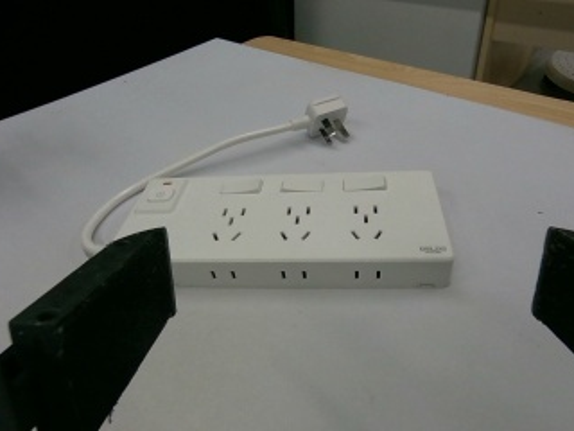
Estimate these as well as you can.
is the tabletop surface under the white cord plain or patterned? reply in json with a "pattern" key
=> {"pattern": "plain"}
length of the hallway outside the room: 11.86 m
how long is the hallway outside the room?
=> the hallway outside the room is 11.86 m long.
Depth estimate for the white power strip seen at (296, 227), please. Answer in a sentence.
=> The depth is 246 mm.
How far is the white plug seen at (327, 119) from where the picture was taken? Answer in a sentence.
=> The white plug seen at (327, 119) sits about 349 mm away.
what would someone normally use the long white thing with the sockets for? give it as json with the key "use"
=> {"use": "powering several electrical devices from one outlet"}
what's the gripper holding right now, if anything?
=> nothing, it's empty
